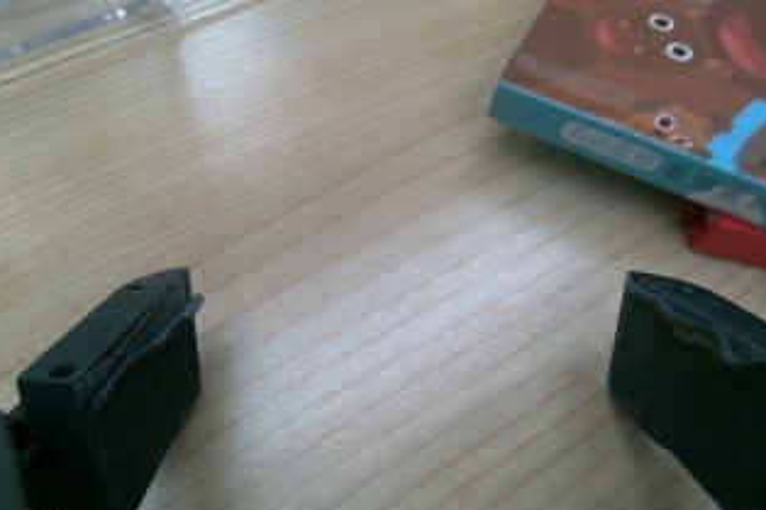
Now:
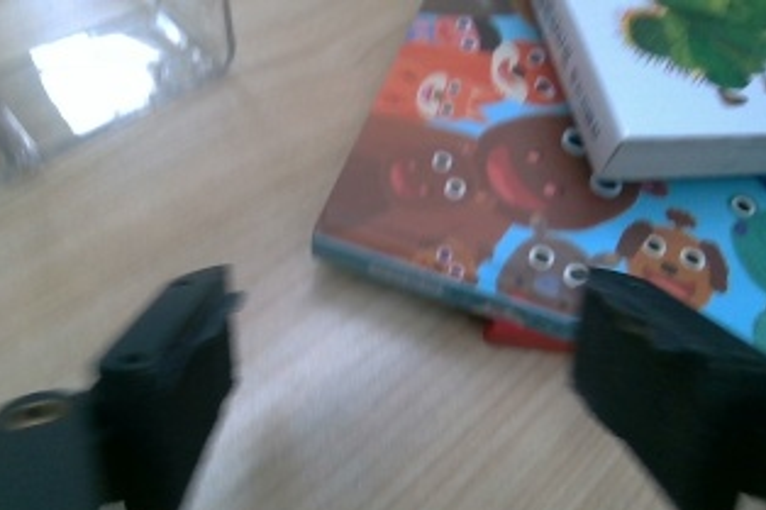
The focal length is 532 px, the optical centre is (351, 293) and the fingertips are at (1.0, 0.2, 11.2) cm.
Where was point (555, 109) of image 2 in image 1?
out of view
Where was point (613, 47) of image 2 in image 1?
out of view
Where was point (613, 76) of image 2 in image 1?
out of view
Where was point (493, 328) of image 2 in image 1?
[707, 230]
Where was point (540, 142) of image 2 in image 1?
out of view
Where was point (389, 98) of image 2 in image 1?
out of view
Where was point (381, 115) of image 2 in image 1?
out of view
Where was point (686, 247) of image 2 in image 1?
out of view
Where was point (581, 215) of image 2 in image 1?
out of view
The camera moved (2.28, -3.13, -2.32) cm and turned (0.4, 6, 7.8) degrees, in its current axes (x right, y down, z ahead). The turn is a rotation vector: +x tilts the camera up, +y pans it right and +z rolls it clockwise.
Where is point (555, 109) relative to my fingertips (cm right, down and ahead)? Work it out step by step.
Same point in image 1: out of view, so can't triangulate
Estimated depth ≈ 16.0 cm
Right of the camera = (x - centre x) × depth / focal length = (555 - 351) × 16.0 / 532 = 6.1 cm
Down from the camera = (y - centre y) × depth / focal length = (109 - 293) × 16.0 / 532 = -5.5 cm
From the fingertips = (right, down, depth) - fingertips = (6.1, -5.5, 16.0) - (1.0, 0.2, 11.2) = (5.1, -5.7, 4.8) cm
Is that point where the fingertips would close? no
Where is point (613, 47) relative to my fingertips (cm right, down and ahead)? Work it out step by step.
Same point in image 1: out of view, so can't triangulate
Estimated depth ≈ 14.0 cm
Right of the camera = (x - centre x) × depth / focal length = (613 - 351) × 14.0 / 532 = 6.9 cm
Down from the camera = (y - centre y) × depth / focal length = (47 - 293) × 14.0 / 532 = -6.5 cm
From the fingertips = (right, down, depth) - fingertips = (6.9, -6.5, 14.0) - (1.0, 0.2, 11.2) = (5.9, -6.7, 2.8) cm
Is that point where the fingertips would close? no
